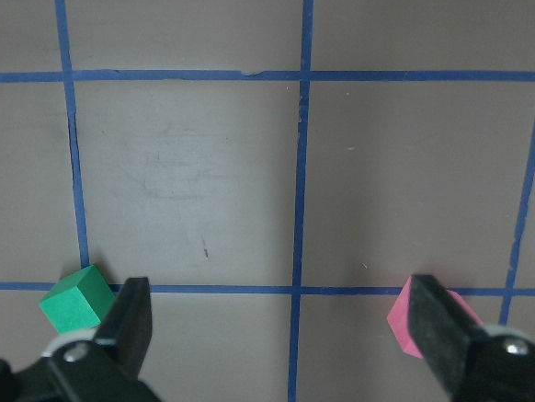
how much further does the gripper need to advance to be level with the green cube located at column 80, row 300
25.0 centimetres.

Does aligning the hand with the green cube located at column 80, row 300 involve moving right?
No.

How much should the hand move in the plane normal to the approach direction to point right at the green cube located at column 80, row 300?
18.8 centimetres to the left, then 13.9 centimetres down.

